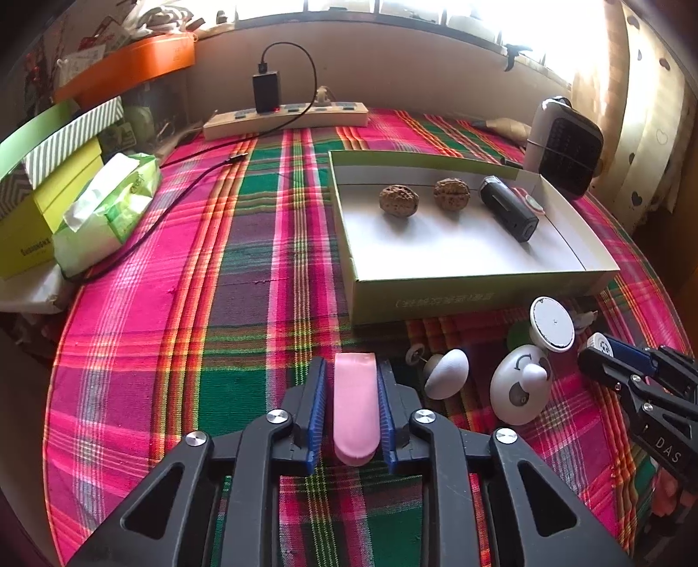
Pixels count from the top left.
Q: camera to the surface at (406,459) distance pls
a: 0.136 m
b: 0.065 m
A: b
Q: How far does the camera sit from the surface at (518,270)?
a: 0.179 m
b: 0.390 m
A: a
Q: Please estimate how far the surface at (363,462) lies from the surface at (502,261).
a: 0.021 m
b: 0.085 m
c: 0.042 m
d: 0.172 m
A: d
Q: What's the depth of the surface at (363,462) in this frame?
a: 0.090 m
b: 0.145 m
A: a
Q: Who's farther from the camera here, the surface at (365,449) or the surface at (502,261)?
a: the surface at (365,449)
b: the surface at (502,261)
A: b
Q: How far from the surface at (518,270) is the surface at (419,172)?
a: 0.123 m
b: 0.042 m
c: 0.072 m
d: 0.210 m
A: a
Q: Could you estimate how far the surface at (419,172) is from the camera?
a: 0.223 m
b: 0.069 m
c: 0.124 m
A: a
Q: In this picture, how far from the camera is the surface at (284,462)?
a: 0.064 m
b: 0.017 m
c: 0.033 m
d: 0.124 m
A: a
